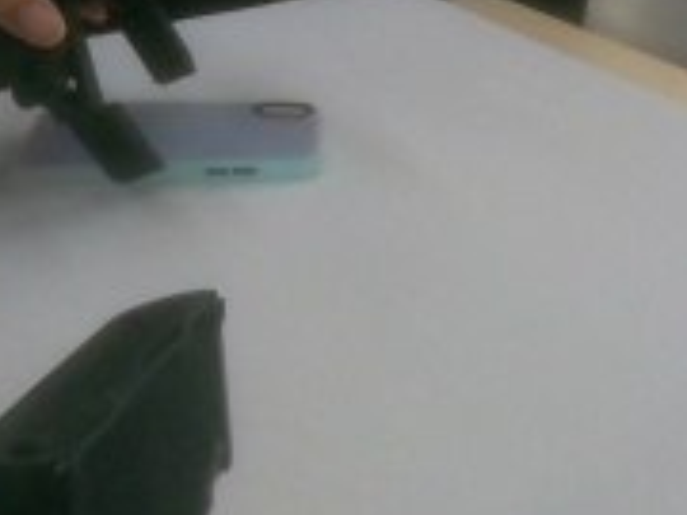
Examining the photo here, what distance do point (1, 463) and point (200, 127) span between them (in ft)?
1.352

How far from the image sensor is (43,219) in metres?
0.395

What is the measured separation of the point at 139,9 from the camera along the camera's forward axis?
1.416 feet

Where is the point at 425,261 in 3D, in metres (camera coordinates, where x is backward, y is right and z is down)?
(-0.357, 0.036, 0.002)

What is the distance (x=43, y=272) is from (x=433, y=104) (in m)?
0.240

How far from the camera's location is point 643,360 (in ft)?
0.971

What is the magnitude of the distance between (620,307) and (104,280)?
0.209 meters

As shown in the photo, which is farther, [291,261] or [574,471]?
[291,261]

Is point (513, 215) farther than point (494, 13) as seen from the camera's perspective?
No

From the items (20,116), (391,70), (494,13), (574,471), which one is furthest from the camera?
(494,13)

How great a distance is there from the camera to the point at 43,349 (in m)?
0.318

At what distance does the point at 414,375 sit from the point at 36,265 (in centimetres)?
17.0

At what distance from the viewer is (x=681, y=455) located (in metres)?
0.256

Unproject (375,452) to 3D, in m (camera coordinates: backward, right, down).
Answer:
(-0.266, 0.011, 0.063)

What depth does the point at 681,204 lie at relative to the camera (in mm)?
391

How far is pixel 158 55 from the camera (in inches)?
18.17

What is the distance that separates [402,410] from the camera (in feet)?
0.926

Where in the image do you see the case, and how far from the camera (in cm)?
(230, 139), 45.4 cm
